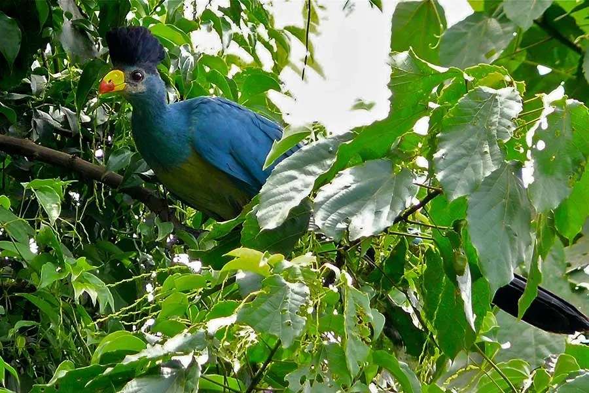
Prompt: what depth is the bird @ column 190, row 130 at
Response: Estimated at 1.65 metres.

